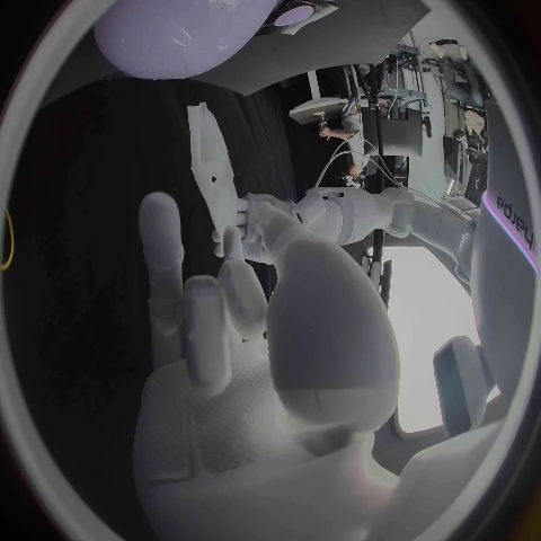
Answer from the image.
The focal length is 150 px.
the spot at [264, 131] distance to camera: 1479 mm
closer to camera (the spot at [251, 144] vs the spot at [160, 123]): the spot at [160, 123]
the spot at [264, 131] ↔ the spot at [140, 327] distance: 1845 mm
